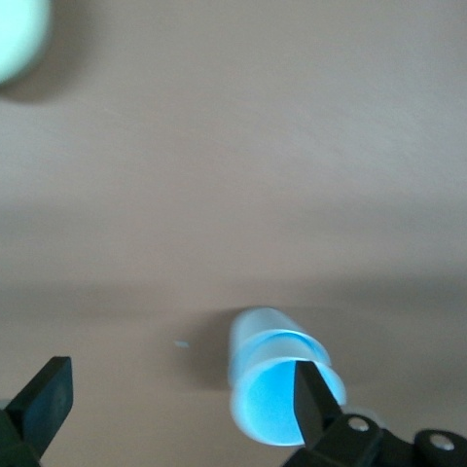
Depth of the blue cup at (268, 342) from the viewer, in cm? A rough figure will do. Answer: 29
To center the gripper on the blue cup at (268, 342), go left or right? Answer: right
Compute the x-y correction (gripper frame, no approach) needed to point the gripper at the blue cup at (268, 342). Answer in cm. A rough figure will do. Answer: 6 right and 3 down
